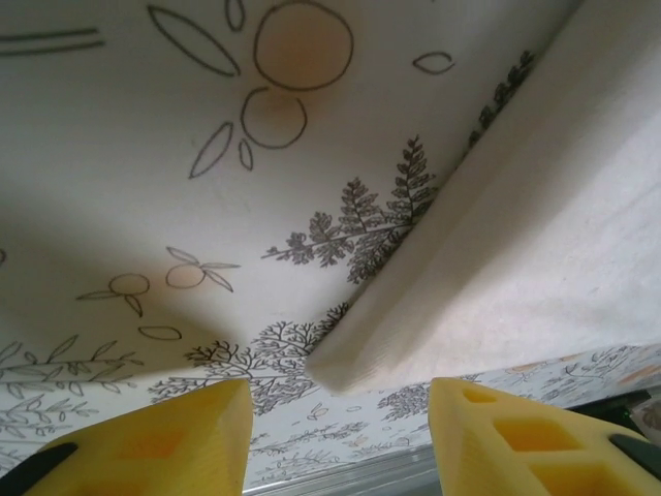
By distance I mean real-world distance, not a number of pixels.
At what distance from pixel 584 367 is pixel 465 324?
0.686 ft

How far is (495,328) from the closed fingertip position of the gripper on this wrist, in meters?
0.051

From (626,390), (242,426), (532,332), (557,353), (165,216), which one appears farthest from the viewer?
(626,390)

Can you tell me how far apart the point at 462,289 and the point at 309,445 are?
121mm

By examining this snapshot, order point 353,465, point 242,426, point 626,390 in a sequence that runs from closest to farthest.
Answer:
point 242,426, point 353,465, point 626,390

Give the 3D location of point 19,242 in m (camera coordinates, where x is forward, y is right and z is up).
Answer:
(0.055, -0.044, 0.001)

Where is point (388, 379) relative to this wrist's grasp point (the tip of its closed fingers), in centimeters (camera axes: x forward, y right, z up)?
(1.3, 1.3, -0.1)

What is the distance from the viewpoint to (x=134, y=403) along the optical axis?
0.321ft

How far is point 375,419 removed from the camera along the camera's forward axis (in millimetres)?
178

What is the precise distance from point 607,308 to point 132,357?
14.9 cm

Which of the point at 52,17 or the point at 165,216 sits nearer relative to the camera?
the point at 52,17

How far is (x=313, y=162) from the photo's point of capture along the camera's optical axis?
0.063 meters

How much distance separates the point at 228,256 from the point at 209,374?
0.043 meters

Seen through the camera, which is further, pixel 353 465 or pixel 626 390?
pixel 626 390

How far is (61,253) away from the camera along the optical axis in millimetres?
59

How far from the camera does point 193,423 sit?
70 millimetres

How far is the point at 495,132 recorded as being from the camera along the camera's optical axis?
0.227 feet

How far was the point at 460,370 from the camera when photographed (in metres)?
0.126

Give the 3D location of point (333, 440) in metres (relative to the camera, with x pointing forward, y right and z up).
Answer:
(0.182, 0.000, -0.087)

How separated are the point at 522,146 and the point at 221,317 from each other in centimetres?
6.6

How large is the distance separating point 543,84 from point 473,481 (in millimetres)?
65

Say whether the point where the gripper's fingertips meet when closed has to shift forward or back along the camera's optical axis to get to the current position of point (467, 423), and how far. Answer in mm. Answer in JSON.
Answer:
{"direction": "back", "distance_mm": 25}

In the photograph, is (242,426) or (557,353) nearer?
(242,426)

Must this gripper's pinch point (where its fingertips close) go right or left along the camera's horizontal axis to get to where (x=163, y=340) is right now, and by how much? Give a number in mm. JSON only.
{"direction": "left", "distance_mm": 37}

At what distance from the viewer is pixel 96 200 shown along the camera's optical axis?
5.5cm

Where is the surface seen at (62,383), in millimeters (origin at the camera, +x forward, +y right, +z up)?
(82, -56, -28)

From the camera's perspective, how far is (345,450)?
0.200 metres
